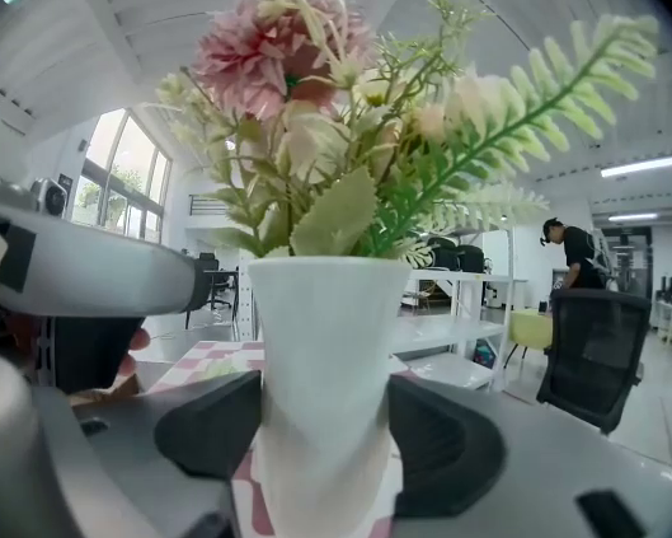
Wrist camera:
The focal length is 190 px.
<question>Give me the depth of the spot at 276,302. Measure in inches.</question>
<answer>2.8</answer>
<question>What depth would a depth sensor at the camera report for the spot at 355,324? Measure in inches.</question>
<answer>2.6</answer>
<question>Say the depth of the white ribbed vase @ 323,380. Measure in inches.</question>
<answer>2.7</answer>
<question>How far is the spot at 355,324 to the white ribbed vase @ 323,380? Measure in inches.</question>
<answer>1.0</answer>
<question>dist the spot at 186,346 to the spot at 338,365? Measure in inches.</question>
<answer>80.7</answer>
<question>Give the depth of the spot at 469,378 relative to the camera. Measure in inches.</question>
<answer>50.2</answer>
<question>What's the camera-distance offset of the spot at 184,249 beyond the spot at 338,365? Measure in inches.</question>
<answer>198.3</answer>
